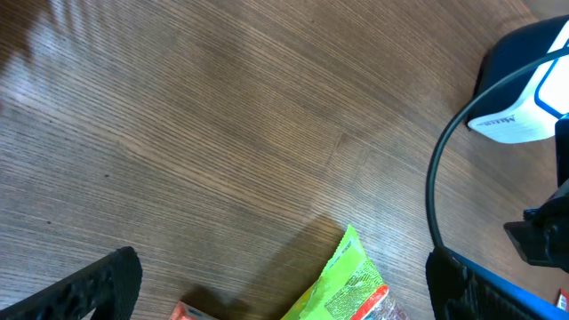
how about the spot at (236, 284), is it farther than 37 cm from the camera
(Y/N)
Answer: N
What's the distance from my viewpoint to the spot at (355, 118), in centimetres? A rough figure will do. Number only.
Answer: 28
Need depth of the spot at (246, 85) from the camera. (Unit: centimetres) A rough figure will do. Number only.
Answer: 24
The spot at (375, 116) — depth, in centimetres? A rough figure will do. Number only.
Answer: 29
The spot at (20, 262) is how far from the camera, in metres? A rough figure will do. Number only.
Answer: 0.19
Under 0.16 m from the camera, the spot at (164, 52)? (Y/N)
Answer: N
